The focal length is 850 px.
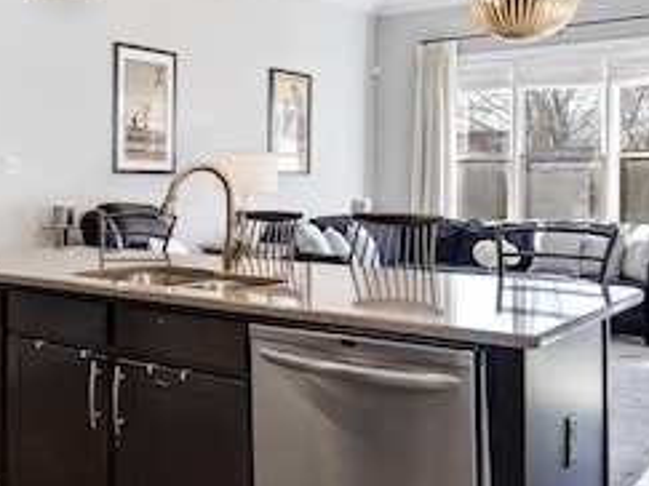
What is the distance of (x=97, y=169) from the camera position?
19.4 feet

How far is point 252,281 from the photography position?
2665 millimetres

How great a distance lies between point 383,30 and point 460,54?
93cm

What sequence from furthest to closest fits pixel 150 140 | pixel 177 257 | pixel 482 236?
pixel 482 236 > pixel 150 140 > pixel 177 257

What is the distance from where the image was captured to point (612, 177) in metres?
7.92

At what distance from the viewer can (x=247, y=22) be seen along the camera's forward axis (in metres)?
7.21

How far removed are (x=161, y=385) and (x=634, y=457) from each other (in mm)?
2437

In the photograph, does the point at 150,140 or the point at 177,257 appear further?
the point at 150,140

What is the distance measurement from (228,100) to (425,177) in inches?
96.3

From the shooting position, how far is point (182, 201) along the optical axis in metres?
6.65

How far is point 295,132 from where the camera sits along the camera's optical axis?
7.88 metres

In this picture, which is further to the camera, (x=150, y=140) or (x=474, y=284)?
(x=150, y=140)

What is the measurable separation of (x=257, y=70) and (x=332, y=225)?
1.51 meters

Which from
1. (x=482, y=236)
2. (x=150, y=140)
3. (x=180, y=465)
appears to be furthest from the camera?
(x=482, y=236)

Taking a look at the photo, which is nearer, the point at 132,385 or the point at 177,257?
the point at 132,385

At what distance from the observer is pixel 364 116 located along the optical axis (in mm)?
8939

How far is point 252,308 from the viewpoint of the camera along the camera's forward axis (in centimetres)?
211

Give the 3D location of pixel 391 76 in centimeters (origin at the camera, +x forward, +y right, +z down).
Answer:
(892, 68, -175)

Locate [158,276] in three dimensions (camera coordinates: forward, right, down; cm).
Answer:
(291, -58, 11)

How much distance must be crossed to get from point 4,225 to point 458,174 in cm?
483

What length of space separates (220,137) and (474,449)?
17.9 feet

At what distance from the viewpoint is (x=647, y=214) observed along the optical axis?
7.77 m

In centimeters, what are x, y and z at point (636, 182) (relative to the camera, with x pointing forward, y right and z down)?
(782, 273, -54)
